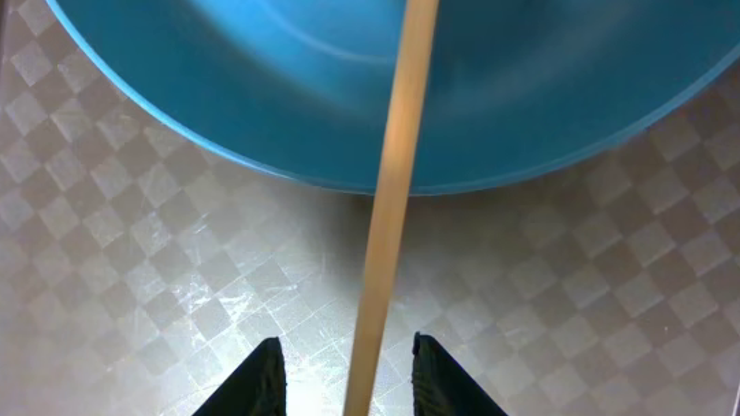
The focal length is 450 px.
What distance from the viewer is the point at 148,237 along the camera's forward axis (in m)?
0.153

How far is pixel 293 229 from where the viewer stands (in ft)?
0.502

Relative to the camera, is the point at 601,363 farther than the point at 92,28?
Yes

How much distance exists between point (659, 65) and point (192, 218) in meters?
0.144

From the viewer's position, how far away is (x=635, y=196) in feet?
0.500

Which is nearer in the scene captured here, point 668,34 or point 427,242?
point 668,34

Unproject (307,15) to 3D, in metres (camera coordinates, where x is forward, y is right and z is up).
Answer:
(0.147, -0.021, 0.064)

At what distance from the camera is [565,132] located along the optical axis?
111mm

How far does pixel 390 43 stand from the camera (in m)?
0.147

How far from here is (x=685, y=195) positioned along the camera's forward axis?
15.2 cm

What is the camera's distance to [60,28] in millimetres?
149

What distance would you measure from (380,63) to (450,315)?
0.289 ft

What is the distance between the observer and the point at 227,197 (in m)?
0.153

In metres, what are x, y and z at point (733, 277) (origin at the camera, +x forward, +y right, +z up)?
(0.153, 0.119, -0.023)

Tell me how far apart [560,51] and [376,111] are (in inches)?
2.29

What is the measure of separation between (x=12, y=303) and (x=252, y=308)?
0.298 ft

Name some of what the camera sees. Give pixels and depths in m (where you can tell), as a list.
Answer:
- chopstick (393,173)
- blue plate (248,62): 0.142 m
